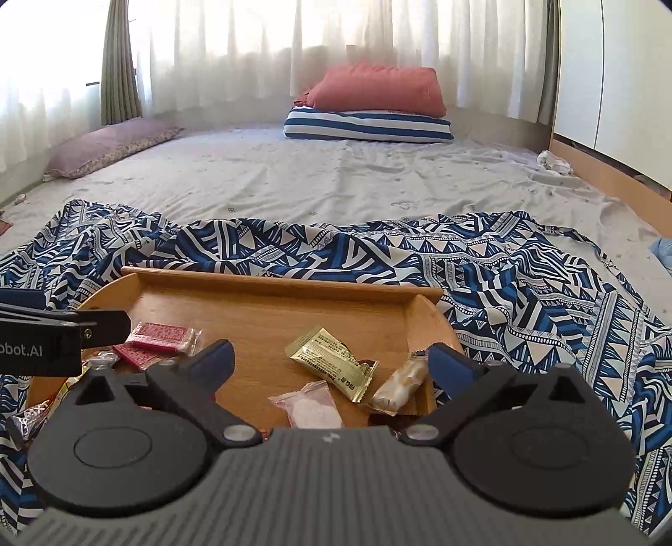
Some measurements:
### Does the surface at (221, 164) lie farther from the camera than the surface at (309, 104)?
No

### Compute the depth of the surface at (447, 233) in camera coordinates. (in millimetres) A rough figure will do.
453 millimeters

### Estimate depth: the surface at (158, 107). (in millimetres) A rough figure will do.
1353 millimeters

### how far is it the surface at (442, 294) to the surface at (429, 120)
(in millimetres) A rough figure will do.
973 millimeters

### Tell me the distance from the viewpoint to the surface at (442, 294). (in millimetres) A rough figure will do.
310 millimeters

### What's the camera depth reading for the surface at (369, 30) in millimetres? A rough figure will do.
1135 millimeters

